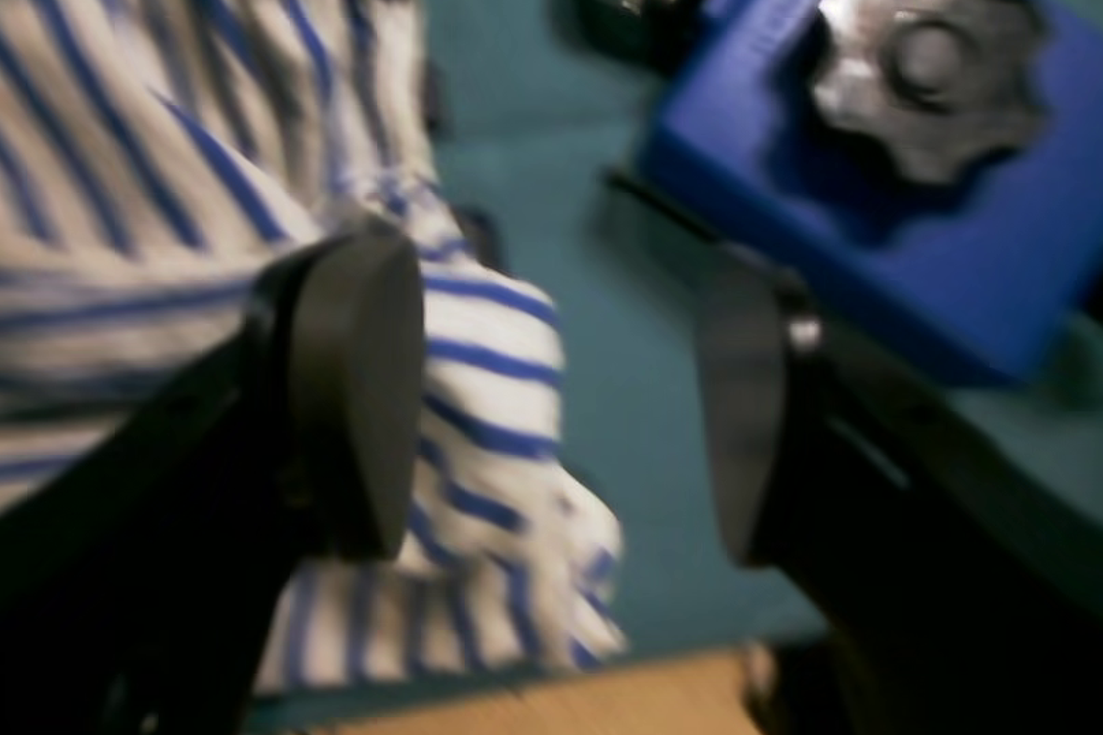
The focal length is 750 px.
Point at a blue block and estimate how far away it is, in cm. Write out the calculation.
Pixel: (956, 271)
Endpoints: (711, 1), (1100, 260)
Size in the image = √((1100 − 711)² + (260 − 1)²) = 467 px
Actual size ≈ 12.8 cm
Distance = focal length × actual size ÷ size in the image = 750 × 12.8 ÷ 467 = 20.6 cm
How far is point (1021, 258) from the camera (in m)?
0.203
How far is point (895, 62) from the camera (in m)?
0.184
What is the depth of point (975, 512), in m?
0.063
